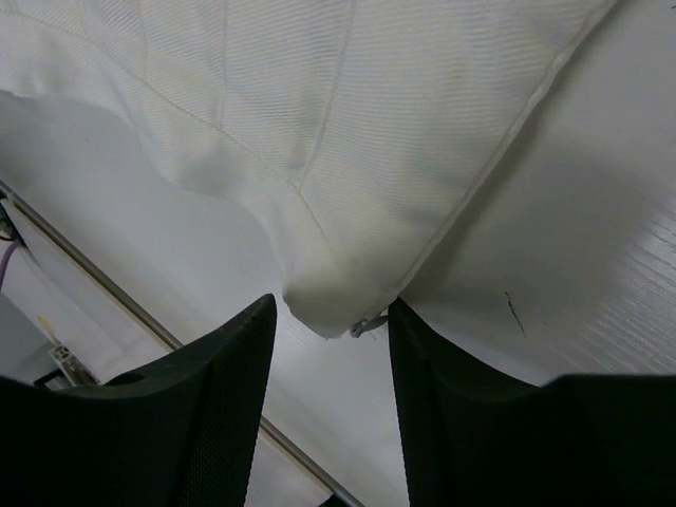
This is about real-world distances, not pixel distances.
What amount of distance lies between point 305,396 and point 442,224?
17.8 cm

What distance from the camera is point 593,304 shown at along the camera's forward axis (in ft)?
0.353

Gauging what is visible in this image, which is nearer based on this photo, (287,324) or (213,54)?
(213,54)

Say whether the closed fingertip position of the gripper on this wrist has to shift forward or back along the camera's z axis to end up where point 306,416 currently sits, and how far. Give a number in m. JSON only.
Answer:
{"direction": "forward", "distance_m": 0.122}

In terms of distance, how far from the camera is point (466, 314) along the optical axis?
135 mm

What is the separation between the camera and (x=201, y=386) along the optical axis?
2.95 inches

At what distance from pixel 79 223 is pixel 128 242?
7.7 cm

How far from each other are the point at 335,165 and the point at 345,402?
150 mm

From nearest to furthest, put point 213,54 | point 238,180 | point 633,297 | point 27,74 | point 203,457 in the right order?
point 203,457 < point 633,297 < point 213,54 < point 238,180 < point 27,74

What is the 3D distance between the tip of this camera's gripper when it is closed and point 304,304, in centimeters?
0.9

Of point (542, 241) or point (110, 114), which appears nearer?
point (542, 241)

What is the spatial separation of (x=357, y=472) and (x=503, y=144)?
0.251 meters

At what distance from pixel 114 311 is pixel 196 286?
195mm

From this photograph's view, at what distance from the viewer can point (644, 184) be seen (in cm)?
8.5

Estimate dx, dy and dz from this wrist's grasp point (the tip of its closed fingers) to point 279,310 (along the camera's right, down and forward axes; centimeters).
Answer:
(-2.9, 1.1, 6.1)

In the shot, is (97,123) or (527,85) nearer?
(527,85)

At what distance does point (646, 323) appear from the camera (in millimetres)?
102

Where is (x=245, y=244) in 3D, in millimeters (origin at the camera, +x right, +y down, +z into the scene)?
(-48, -3, 194)

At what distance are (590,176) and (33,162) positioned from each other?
37.0 cm

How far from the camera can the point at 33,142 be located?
11.30 inches

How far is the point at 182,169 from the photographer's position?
158mm

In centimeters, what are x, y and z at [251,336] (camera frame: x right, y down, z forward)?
(-2.6, 2.3, 11.1)

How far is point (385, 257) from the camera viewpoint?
126mm

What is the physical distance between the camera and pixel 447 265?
0.422 ft

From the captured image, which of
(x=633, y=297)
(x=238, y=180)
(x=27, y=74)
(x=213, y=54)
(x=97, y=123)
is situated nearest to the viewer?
(x=633, y=297)

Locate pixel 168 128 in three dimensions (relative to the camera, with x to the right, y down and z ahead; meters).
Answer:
(-0.065, -0.045, 0.151)

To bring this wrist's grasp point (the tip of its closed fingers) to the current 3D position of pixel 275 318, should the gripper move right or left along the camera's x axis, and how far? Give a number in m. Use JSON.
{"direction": "left", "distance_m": 0.020}
